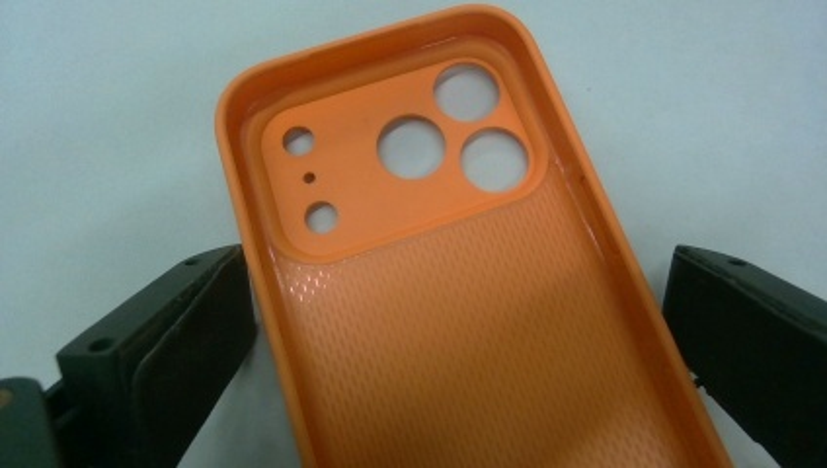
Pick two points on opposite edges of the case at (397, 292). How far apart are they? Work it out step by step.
True size ≈ 7.8 cm
Endpoints: (268, 329), (621, 229)
Size in the image = √((621 − 268)² + (329 − 229)²) = 367 px
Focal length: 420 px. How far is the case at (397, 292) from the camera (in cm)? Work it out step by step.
Distance = focal length × true size ÷ size in the image = 420 × 7.8 ÷ 367 = 8.9 cm
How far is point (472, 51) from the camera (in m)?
0.110
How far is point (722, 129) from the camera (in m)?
0.110
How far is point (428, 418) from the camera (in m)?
0.090
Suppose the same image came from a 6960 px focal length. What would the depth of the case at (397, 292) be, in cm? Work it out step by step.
Distance = focal length × true size ÷ size in the image = 6960 × 7.8 ÷ 367 = 147.9 cm
